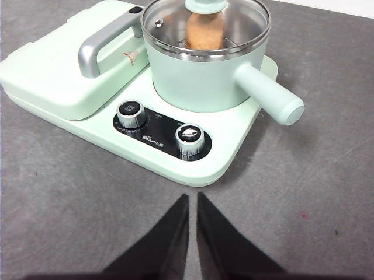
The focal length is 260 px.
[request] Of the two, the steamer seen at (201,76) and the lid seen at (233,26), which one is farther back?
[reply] lid
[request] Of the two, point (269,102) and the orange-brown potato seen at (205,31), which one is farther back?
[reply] orange-brown potato seen at (205,31)
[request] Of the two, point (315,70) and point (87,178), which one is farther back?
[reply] point (315,70)
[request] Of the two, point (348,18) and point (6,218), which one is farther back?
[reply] point (348,18)
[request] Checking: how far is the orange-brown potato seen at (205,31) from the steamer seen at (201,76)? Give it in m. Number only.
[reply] 0.062
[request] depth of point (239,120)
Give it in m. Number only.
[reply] 0.339
